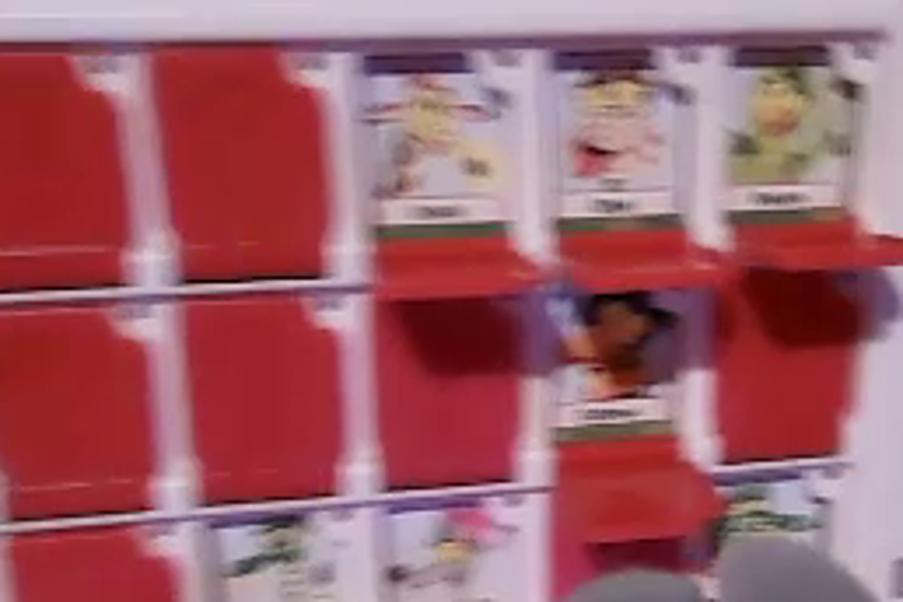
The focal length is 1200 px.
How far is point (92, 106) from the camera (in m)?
0.190
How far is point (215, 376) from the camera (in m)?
0.207
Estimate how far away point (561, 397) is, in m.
0.223
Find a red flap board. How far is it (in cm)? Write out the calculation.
Pixel: (33, 138)
Opposite edges: (19, 54), (49, 286)
Apparent size = √((49 - 19)² + (286 - 54)²) = 234 px
Physical size ≈ 3.6 cm
Depth = focal length · physical size / apparent size = 1200 · 3.6 / 234 = 18.5 cm
